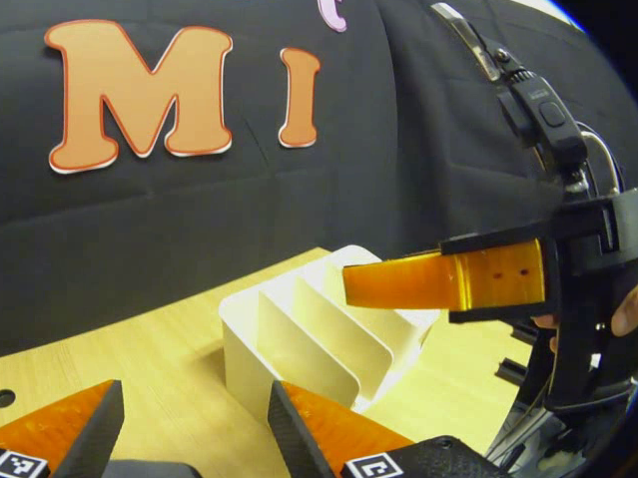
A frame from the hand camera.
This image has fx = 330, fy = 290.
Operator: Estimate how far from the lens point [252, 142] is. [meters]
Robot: 0.669 m
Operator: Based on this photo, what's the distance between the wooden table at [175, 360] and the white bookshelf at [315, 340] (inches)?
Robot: 12.4 in
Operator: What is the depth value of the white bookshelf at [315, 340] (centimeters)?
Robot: 41.5 cm
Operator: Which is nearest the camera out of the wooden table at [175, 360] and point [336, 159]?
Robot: The wooden table at [175, 360]
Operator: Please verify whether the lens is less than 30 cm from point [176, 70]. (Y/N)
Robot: N
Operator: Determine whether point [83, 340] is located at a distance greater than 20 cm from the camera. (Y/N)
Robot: Y
